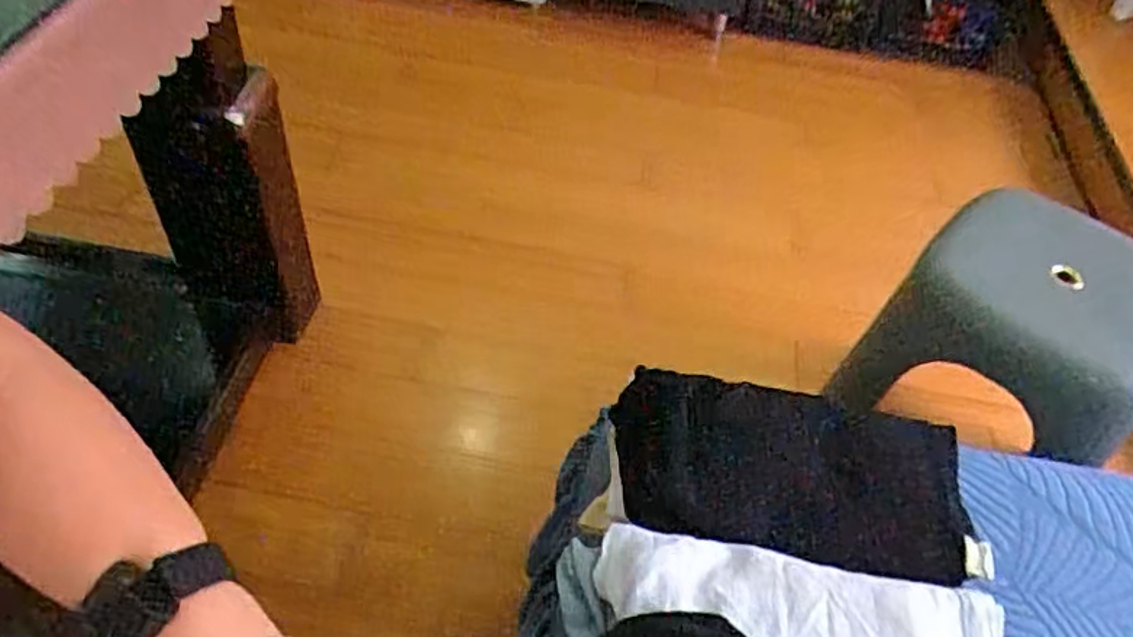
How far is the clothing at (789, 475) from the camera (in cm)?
70.0
